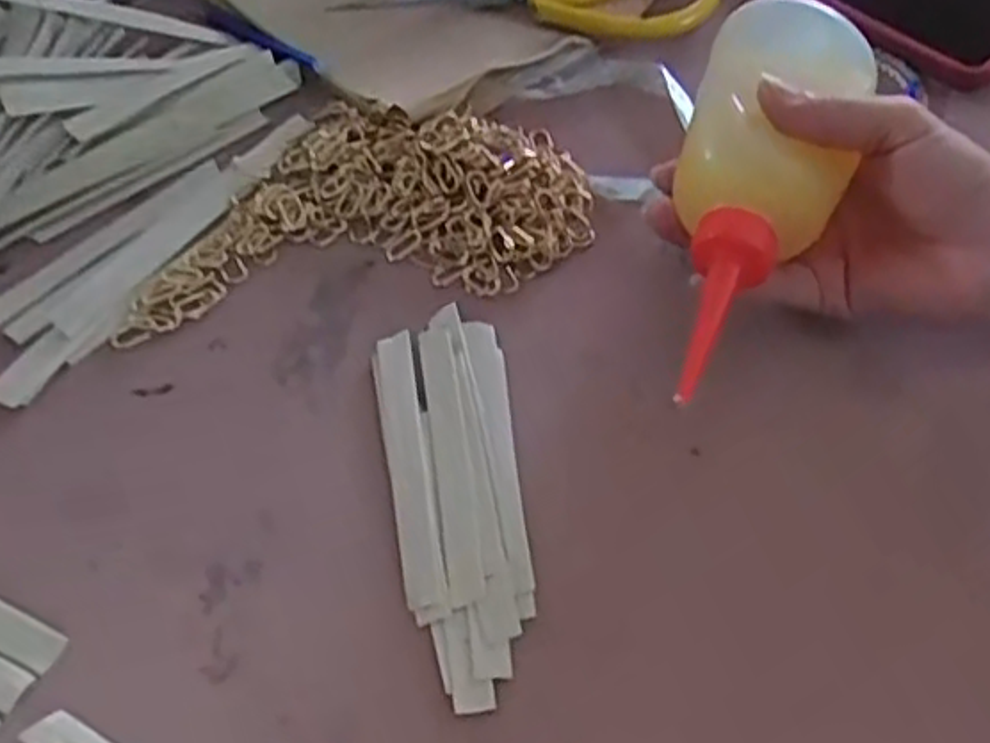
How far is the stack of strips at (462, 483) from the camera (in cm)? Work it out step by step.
Opposite edges: (431, 316), (488, 713)
Real size ≈ 14.4 cm
Apparent size = √((488 - 431)² + (713 - 316)²) = 401 px
Focal length ≈ 1020 px
Depth = focal length × real size / apparent size = 1020 × 14.4 / 401 = 36.6 cm
